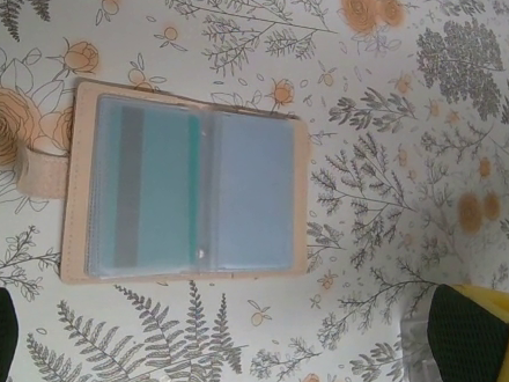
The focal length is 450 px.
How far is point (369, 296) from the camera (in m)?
0.34
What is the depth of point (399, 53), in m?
0.39
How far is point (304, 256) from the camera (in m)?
0.30
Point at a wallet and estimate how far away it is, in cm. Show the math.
Pixel: (187, 188)
Opposite edges: (160, 278), (166, 94)
Size in pixels = sqrt((166 - 160)^2 + (278 - 94)^2) = 184 px
True size: about 10.4 cm
Depth = focal length * true size / size in pixels = 450 * 10.4 / 184 = 25.4 cm
